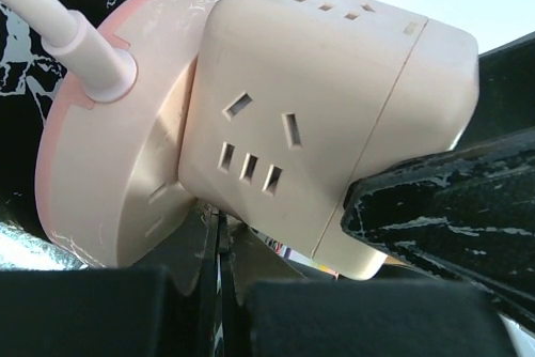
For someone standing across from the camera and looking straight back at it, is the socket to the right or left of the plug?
right
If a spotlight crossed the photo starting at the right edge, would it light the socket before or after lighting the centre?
after
